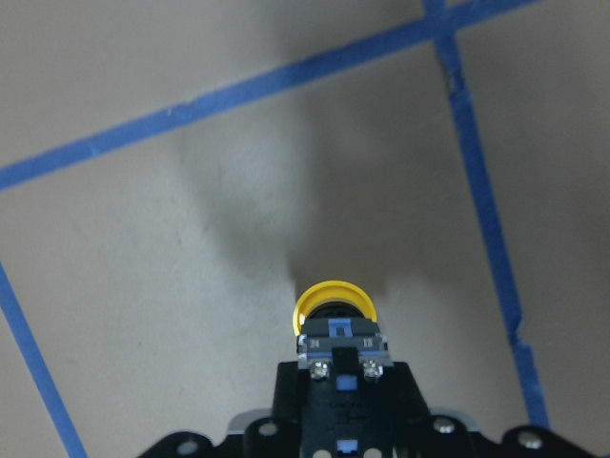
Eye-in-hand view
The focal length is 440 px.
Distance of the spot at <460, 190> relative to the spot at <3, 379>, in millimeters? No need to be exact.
~268 millimetres
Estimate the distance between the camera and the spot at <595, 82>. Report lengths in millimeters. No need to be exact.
~215 millimetres
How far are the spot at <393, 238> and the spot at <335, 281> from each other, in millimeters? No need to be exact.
~42 millimetres
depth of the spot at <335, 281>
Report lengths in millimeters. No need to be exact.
~209 millimetres
